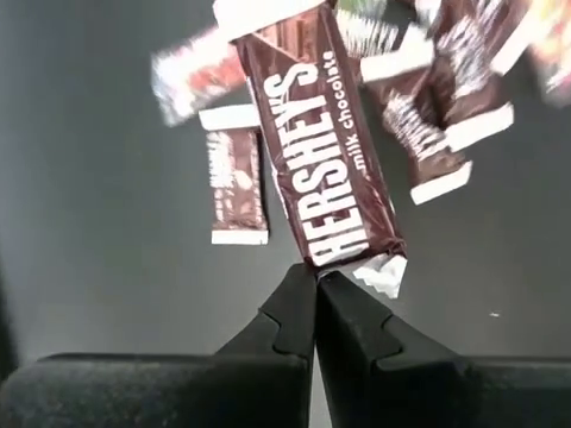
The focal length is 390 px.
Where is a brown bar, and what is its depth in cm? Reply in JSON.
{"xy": [231, 123], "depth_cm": 20.9}
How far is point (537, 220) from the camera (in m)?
0.190
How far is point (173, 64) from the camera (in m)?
0.213
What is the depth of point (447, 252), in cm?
20.2
